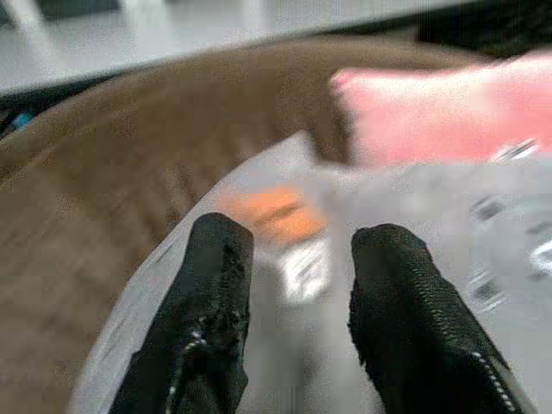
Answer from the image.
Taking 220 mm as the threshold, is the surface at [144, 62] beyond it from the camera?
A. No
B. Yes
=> B. Yes
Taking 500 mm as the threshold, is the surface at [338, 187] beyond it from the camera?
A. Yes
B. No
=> B. No
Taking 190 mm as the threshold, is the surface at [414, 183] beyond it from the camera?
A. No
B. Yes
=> B. Yes
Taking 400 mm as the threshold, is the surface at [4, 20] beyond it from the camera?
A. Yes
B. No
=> A. Yes
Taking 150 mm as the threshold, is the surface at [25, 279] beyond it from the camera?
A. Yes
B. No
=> A. Yes
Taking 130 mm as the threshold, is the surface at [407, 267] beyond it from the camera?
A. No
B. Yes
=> A. No
